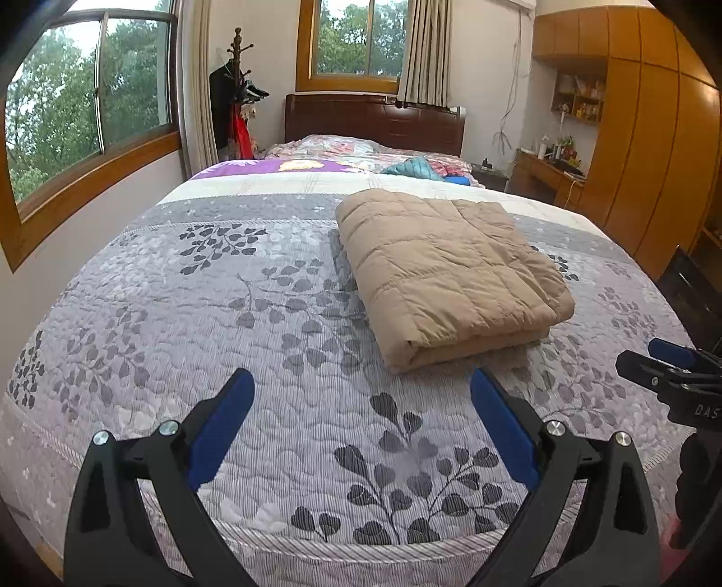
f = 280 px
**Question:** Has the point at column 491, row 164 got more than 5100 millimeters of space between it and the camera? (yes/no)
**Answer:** No

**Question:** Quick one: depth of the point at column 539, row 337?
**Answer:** 29.2 centimeters

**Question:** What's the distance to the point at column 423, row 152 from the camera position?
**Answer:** 243.5 centimeters

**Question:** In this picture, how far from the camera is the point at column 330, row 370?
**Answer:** 26.5 centimeters

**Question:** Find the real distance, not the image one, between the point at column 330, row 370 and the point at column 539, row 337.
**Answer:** 25.3 centimeters

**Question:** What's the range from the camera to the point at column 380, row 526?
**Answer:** 15.8 centimeters

